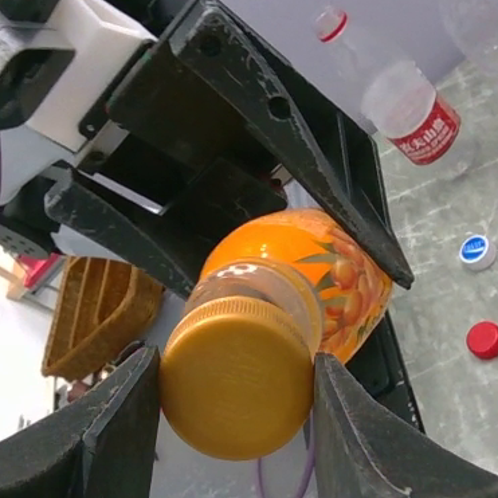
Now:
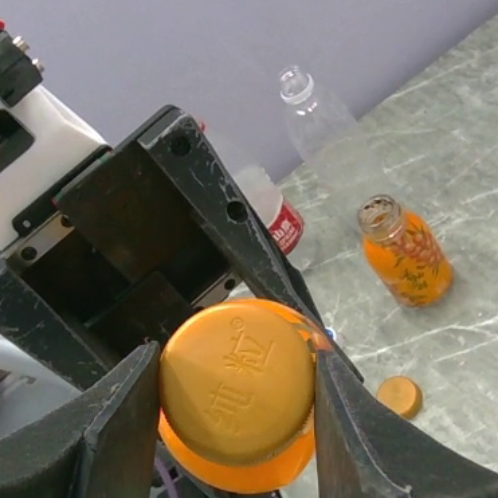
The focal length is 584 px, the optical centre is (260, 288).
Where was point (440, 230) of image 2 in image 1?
out of view
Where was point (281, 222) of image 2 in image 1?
[432, 121]
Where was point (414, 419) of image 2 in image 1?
out of view
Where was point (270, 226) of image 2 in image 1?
[418, 126]
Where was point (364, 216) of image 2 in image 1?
out of view
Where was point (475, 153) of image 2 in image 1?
out of view
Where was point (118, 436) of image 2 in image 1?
on the gripper
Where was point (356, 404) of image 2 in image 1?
on the gripper
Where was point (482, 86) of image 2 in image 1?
out of view
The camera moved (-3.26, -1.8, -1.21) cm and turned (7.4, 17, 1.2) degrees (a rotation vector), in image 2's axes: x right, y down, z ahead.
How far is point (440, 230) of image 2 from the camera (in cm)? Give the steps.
Same point in image 1: out of view, so can't triangulate
Depth ≈ 60.3 cm
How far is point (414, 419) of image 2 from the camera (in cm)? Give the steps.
Same point in image 1: out of view, so can't triangulate
Depth ≈ 51.1 cm
